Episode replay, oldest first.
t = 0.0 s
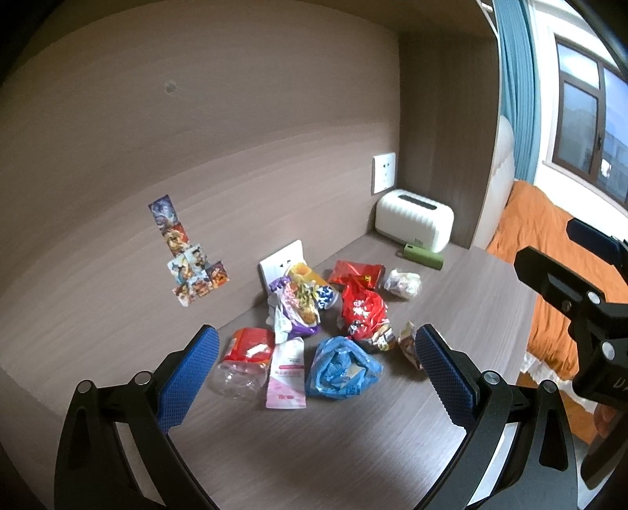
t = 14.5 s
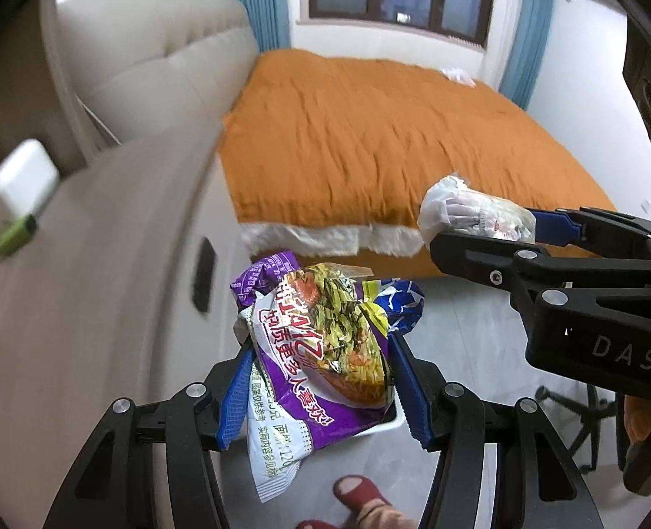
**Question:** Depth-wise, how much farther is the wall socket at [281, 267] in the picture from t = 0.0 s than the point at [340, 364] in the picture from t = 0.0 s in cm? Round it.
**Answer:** 16

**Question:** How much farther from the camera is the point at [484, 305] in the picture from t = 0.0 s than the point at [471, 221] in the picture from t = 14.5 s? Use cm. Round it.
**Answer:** 26

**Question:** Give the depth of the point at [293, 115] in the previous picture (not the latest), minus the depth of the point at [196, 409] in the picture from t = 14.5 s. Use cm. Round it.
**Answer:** 23

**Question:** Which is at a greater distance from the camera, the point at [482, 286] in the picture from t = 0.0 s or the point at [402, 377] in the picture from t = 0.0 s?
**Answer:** point at [482, 286] in the picture from t = 0.0 s

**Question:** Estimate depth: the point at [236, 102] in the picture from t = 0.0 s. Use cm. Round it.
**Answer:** 23

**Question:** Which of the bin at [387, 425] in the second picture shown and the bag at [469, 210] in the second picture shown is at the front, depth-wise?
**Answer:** bag

